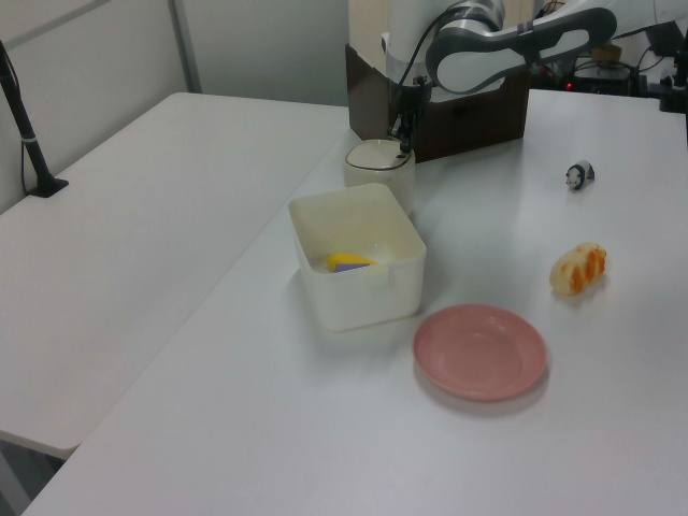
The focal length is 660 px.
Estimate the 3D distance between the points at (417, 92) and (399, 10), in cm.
15.9
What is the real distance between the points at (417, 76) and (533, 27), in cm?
22.7
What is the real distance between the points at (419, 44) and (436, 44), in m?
0.09
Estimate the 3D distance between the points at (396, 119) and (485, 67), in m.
0.26
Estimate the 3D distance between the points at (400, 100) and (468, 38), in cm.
21.9
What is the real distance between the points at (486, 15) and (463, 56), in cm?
9.4
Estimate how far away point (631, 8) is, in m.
0.87
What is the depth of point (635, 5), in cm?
87.1
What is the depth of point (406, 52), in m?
1.04
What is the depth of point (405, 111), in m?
1.15
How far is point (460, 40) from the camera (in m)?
0.93
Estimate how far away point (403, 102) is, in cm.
113.2
